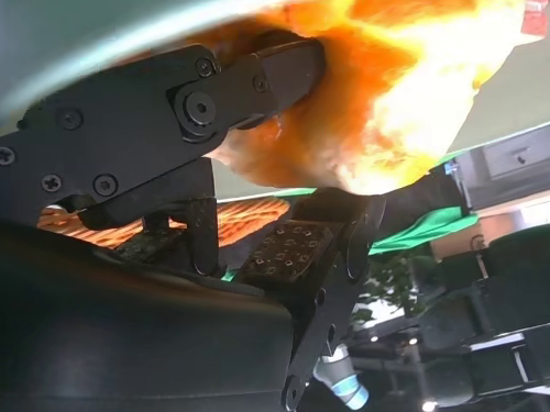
pixel [442, 212] depth value: 1158 mm
depth at pixel [535, 185]: 1851 mm
pixel [143, 123] depth estimate: 75 mm
